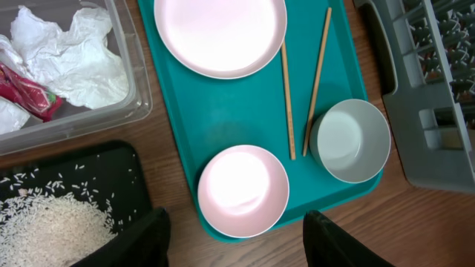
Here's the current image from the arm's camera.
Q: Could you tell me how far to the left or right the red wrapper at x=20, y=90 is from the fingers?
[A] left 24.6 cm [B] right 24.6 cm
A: A
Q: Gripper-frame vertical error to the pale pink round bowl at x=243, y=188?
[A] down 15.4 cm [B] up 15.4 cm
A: A
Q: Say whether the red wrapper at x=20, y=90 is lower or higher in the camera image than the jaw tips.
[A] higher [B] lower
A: A
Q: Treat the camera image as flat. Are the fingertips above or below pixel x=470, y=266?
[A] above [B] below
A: A
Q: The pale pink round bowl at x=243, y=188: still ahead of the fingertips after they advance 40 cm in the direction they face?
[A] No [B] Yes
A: A
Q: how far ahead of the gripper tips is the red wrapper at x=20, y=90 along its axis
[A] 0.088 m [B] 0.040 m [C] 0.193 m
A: C
